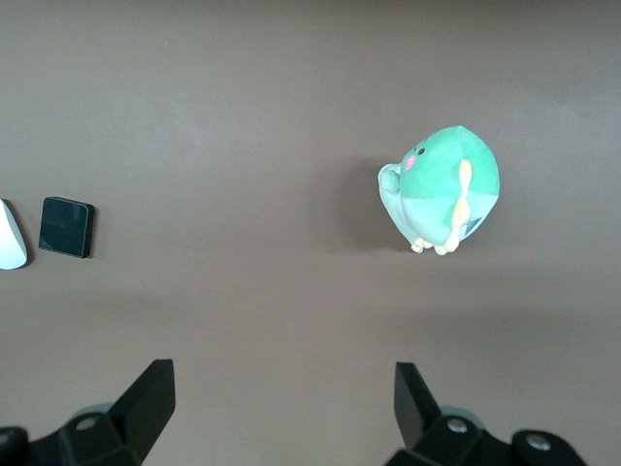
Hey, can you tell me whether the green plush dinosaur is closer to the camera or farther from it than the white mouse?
closer
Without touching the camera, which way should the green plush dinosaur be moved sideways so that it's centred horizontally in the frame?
left
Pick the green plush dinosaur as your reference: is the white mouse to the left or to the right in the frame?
left
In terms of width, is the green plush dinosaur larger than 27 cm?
no
